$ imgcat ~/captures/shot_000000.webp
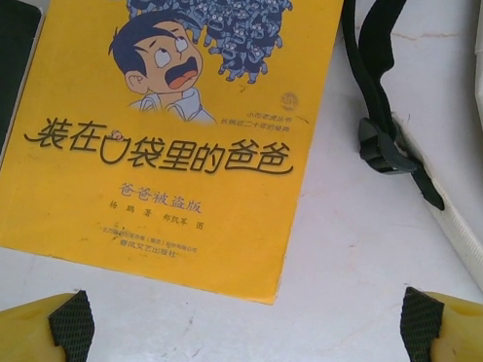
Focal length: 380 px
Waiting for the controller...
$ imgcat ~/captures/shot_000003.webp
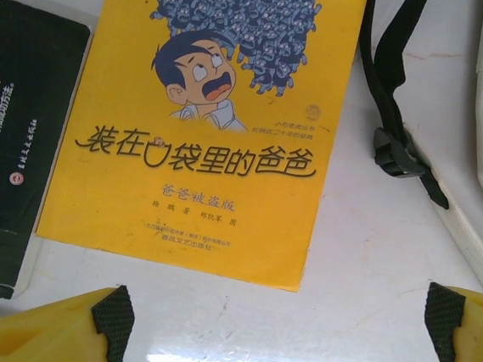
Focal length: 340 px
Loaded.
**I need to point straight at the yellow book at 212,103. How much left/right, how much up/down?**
left 3.6 centimetres, then up 3.0 centimetres

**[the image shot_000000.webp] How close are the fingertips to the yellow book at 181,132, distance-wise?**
11.5 centimetres

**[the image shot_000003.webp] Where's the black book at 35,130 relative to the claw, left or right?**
left

